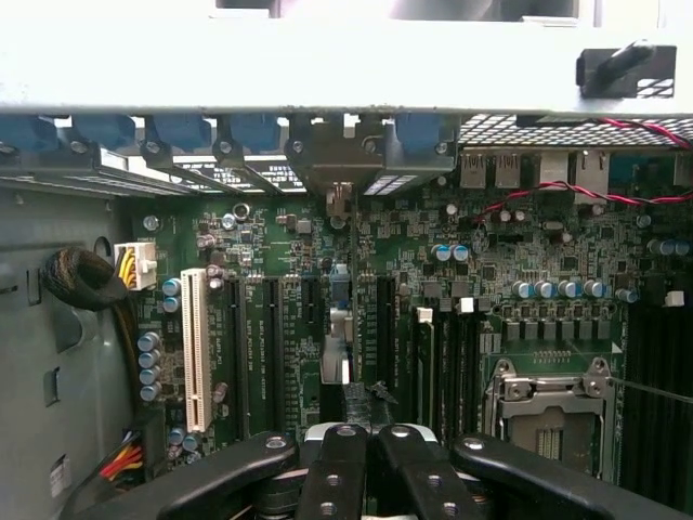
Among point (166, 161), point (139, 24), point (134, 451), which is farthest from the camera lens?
point (134, 451)

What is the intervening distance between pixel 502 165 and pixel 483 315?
0.259 feet

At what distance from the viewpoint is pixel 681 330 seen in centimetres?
23.8

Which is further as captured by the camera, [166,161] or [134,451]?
[134,451]

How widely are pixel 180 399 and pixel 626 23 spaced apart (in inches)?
13.20

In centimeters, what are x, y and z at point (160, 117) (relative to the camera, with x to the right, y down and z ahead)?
(-4.5, -3.6, 10.3)

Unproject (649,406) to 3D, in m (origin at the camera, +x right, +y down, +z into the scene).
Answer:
(0.176, 0.082, 0.244)

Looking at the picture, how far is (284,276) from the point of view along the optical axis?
232mm

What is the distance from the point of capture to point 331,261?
0.762ft

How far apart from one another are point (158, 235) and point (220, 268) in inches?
1.47

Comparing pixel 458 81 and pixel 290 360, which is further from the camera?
pixel 290 360

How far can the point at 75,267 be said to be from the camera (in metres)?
0.170

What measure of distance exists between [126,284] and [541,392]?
0.737ft

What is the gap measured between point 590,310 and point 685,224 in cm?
7.2

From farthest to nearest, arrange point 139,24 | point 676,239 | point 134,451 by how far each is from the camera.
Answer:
point 676,239
point 134,451
point 139,24

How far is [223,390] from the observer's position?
23.1cm

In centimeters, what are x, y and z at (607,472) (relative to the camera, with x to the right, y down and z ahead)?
(15.4, 12.2, 24.7)

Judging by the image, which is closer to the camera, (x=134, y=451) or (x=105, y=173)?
(x=105, y=173)

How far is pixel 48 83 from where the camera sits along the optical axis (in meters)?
0.077

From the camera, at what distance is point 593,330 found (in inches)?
9.39

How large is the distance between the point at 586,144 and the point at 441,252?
0.276 ft

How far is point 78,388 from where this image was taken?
19.1 cm

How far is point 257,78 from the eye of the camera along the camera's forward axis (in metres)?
0.078
